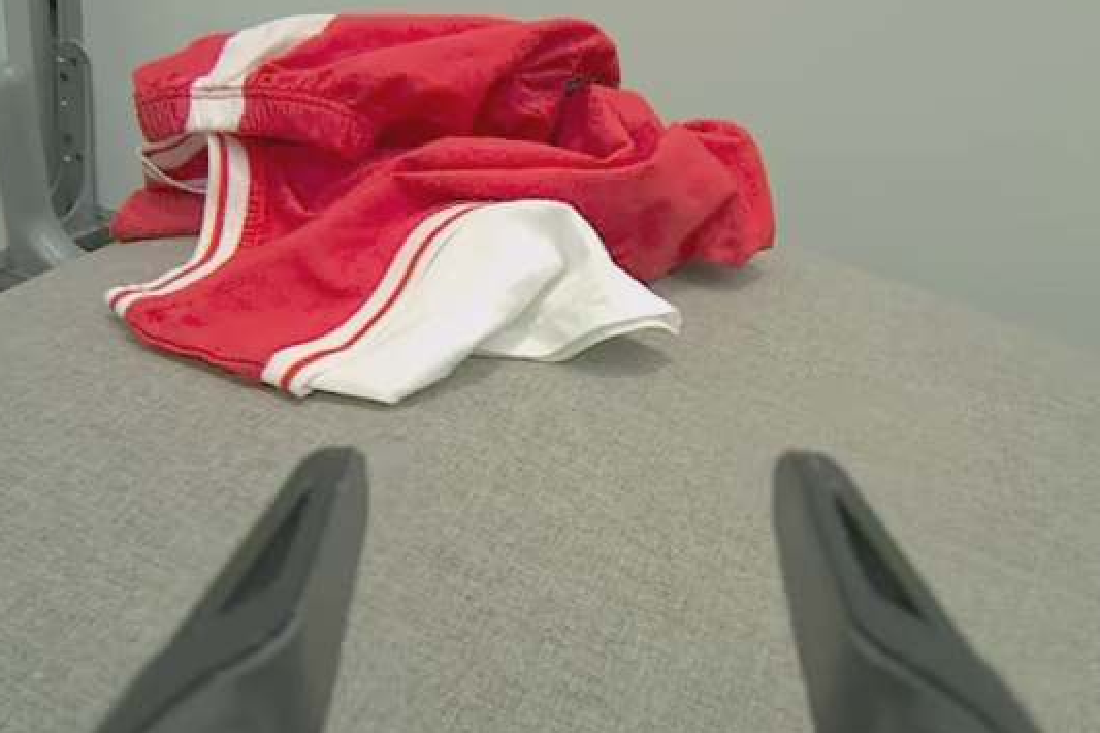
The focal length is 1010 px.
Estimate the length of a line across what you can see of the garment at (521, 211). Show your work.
Actual size ≈ 27.8 cm
Opposite edges: (128, 204), (774, 216)
Apparent size = √((774 − 128)² + (216 − 204)²) = 646 px
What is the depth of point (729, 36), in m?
0.752
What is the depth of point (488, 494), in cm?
29.3
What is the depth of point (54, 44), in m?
0.841
